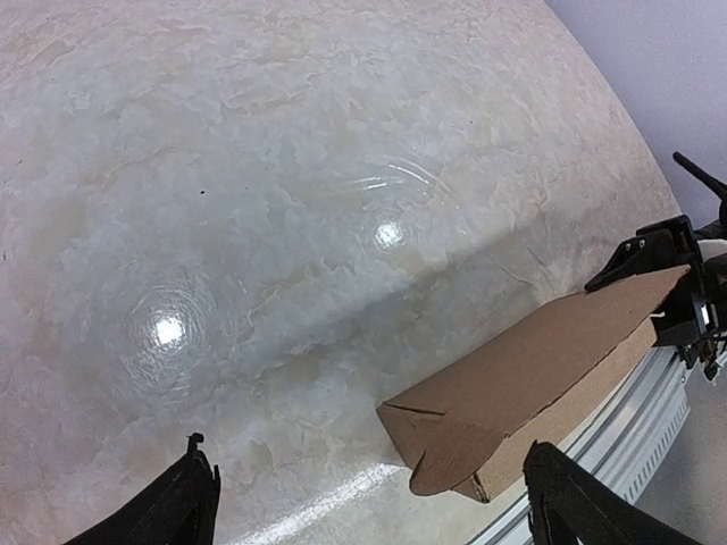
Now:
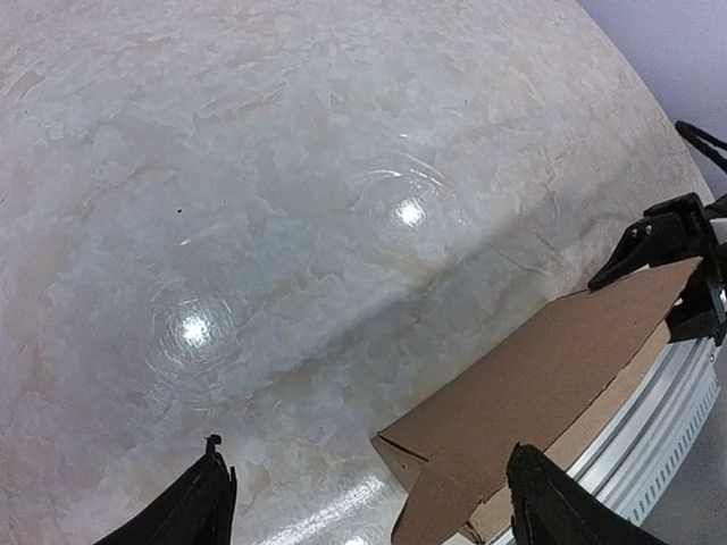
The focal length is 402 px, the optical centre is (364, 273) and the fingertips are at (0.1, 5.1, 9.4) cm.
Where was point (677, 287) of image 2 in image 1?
[669, 286]
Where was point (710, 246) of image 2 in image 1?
[696, 264]
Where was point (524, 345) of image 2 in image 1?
[524, 333]
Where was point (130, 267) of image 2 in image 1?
[148, 241]
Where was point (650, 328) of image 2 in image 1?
[644, 314]
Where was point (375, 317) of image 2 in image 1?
[381, 310]
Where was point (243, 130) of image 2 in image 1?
[268, 124]
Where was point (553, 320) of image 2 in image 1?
[551, 314]
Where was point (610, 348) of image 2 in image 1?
[608, 328]
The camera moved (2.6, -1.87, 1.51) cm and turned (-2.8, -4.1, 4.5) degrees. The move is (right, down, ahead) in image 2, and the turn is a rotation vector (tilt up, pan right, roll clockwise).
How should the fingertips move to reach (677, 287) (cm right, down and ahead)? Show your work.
In image 1: (669, 286)
Lens distortion: too large to triangulate
Depth ≈ 16.0 cm
Right of the camera ≈ 15.8 cm
Down from the camera ≈ 0.7 cm
From the fingertips = (right, down, depth) - fingertips = (15.8, 0.7, 16.0) - (0.1, 5.1, 9.4) = (15.7, -4.4, 6.6) cm
Between the fingers? no
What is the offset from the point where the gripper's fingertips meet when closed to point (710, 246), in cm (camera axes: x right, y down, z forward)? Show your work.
In image 1: (696, 264)
Lens distortion: too large to triangulate
Depth ≈ 19.7 cm
Right of the camera ≈ 23.0 cm
Down from the camera ≈ -1.8 cm
From the fingertips = (right, down, depth) - fingertips = (23.0, -1.8, 19.7) - (0.1, 5.1, 9.4) = (22.9, -6.9, 10.3) cm
Between the fingers? no
